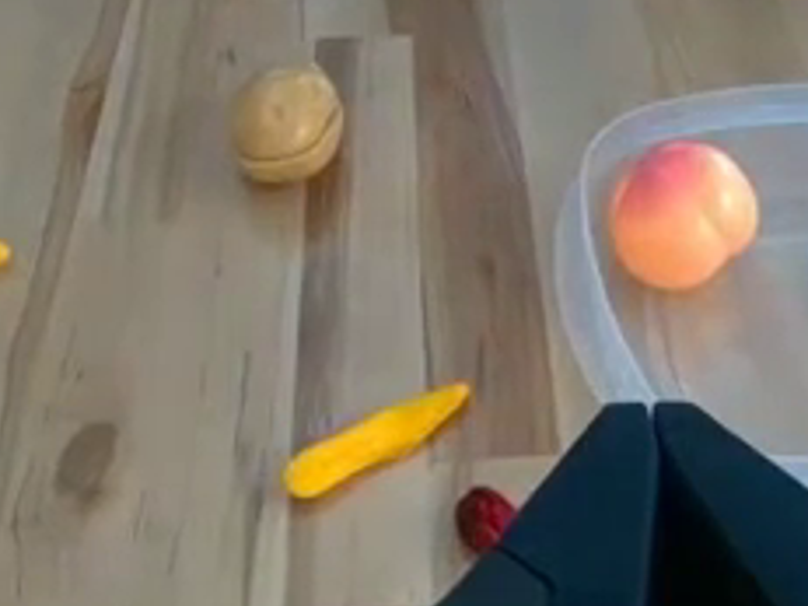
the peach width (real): 5 cm
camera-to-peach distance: 40 cm
